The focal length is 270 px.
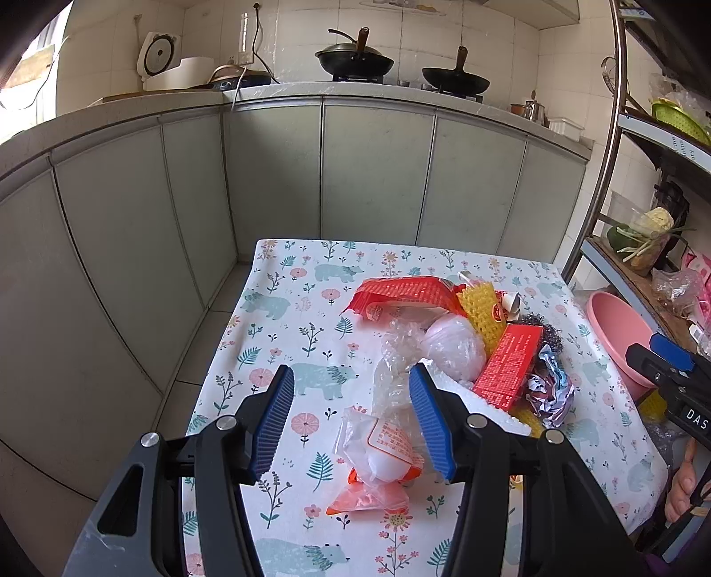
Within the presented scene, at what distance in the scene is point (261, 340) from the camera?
0.27m

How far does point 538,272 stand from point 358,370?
37.0 cm

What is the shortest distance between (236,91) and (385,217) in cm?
74.2

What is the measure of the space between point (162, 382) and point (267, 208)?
72.5 centimetres

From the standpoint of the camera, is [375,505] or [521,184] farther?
[521,184]

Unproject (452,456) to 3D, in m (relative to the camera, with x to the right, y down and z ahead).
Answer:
(0.028, 0.044, 0.065)

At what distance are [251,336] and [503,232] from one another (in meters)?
1.13

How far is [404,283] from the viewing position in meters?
0.26

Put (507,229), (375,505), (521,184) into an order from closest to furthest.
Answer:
1. (375,505)
2. (521,184)
3. (507,229)

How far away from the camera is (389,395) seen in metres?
0.19

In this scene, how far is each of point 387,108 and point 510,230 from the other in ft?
2.36

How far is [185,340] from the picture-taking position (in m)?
0.72

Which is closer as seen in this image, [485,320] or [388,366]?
[388,366]

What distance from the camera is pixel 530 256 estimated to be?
110.8 cm

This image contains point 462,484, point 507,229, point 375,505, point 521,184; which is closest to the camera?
point 375,505

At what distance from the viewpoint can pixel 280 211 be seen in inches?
39.28

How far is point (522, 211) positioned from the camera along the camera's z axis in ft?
3.17

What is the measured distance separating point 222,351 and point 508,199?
3.720ft

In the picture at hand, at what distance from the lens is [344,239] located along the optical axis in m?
1.08

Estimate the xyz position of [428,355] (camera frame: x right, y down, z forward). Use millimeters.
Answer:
(61, 44, 215)

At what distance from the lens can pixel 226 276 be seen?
1.04 meters

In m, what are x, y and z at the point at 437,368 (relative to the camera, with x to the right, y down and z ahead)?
(0.064, 0.050, 0.195)

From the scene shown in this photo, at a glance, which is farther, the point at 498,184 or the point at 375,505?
the point at 498,184
